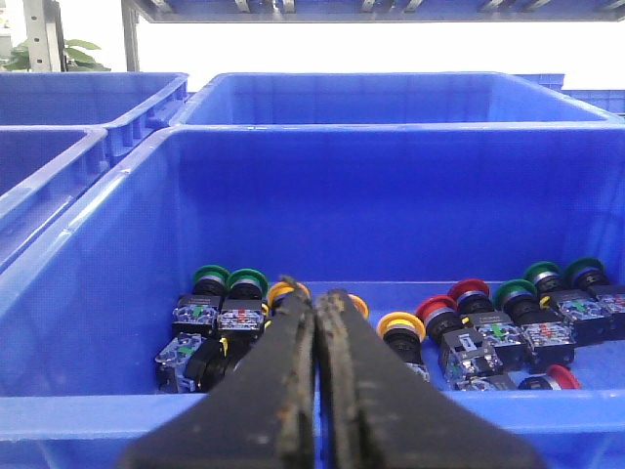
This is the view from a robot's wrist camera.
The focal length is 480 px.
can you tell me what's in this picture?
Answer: a dark gripper reaches toward a blue bin holding small black parts with green, red and yellow-orange round ends, with more blue bins around it.
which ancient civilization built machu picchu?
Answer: the inca built machu picchu in the 15th century.
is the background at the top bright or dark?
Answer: very bright, nearly white
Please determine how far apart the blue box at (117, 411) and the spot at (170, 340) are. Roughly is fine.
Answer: Best guess: 253 mm.
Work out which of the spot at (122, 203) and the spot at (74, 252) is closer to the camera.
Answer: Should be the spot at (74, 252).
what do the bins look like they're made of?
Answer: plastic
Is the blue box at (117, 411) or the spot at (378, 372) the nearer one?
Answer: The spot at (378, 372), by the look of it.
